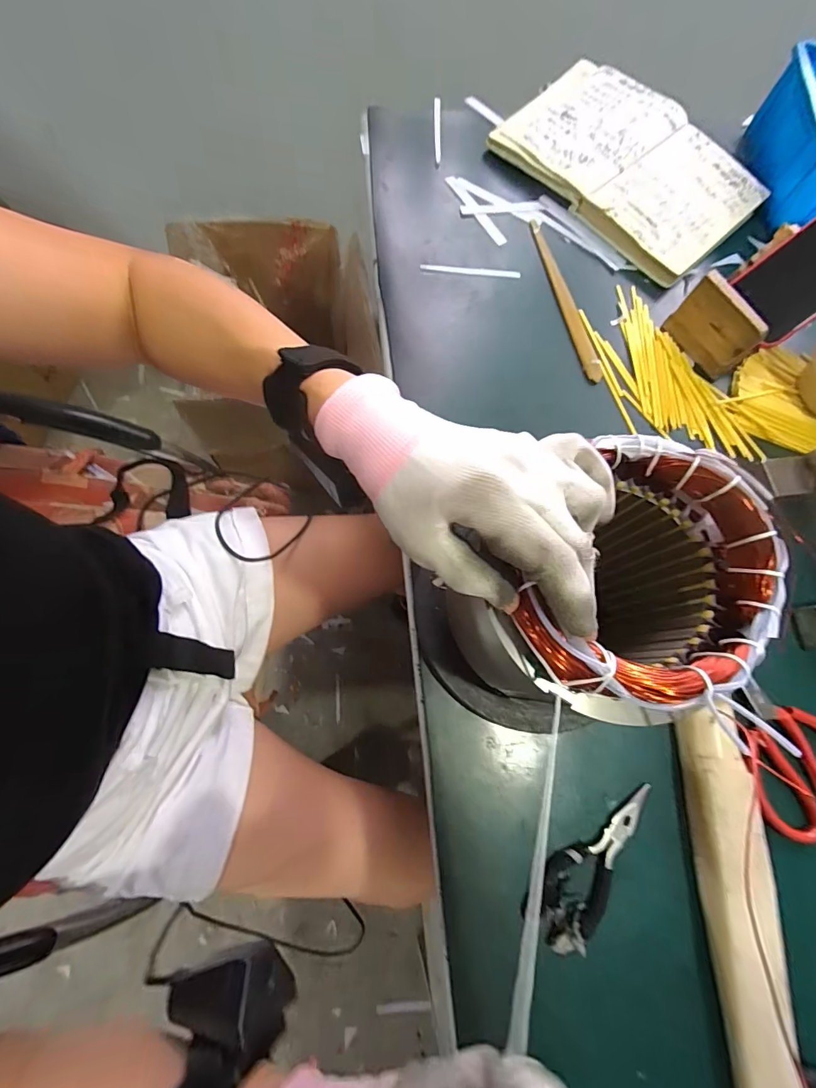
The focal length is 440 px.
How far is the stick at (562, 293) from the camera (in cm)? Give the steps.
Edge pixels: (535, 221), (597, 383)
Physical size across the view ≈ 18.6 cm
Apparent size = √((597 - 535)² + (383 - 221)²) = 173 px
Distance = focal length · physical size / apparent size = 440 · 18.6 / 173 = 47.3 cm
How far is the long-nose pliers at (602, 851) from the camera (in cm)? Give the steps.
Edge pixels: (645, 783), (579, 955)
Physical size across the view ≈ 13.6 cm
Apparent size = √((645 - 579)² + (955 - 783)²) = 184 px
Distance = focal length · physical size / apparent size = 440 · 13.6 / 184 = 32.5 cm
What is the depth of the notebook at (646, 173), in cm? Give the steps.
Edge pixels: (541, 93), (724, 240)
Physical size across the view ≈ 27.7 cm
Apparent size = √((724 - 541)² + (240 - 93)²) = 235 px
Distance = focal length · physical size / apparent size = 440 · 27.7 / 235 = 51.9 cm
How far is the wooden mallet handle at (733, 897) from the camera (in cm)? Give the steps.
Edge pixels: (703, 709), (774, 1087)
Physical size across the view ≈ 26.8 cm
Apparent size = √((774 - 703)² + (1087 - 709)²) = 385 px
Distance = focal length · physical size / apparent size = 440 · 26.8 / 385 = 30.6 cm
